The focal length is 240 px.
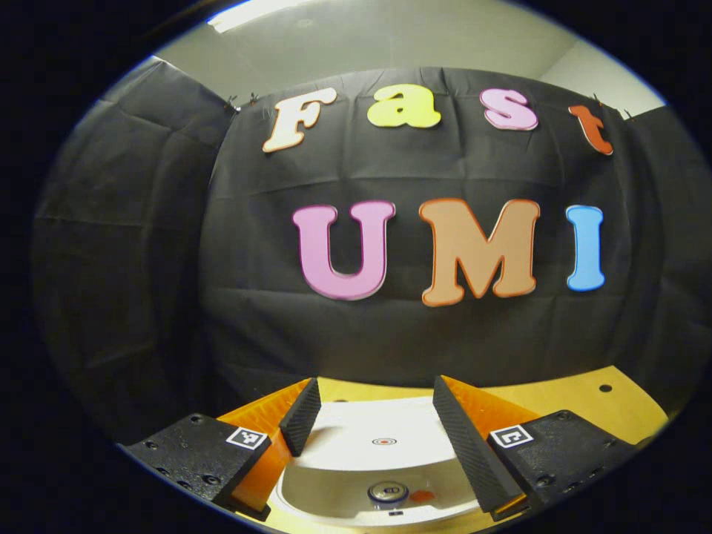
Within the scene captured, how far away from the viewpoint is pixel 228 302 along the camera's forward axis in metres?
0.728

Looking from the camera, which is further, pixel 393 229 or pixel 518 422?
pixel 393 229

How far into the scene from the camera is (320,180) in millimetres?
619

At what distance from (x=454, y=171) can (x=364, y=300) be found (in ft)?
1.482

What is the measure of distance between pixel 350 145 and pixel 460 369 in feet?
2.688

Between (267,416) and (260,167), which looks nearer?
(267,416)

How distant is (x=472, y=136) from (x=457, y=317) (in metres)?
0.578

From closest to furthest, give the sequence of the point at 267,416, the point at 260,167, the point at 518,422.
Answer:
the point at 518,422
the point at 267,416
the point at 260,167

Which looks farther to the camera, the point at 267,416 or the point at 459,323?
the point at 459,323

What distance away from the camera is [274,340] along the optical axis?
713 millimetres

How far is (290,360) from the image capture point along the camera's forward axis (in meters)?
0.715

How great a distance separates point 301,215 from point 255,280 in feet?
0.908

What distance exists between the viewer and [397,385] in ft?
2.128

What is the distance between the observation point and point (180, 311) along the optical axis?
59.4 cm

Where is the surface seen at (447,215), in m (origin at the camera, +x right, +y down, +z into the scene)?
(0.216, -0.141, 0.516)

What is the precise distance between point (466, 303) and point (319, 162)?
1.999 ft

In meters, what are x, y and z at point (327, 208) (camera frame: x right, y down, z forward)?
(-0.079, -0.177, 0.610)

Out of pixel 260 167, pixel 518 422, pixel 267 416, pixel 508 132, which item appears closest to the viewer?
pixel 518 422

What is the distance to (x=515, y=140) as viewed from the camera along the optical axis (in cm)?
46.0

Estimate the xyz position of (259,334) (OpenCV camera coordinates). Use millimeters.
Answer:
(-331, 256, 723)

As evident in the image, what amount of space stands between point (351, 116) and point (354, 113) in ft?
0.056

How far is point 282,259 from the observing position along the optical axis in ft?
2.190

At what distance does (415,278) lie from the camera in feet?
1.879
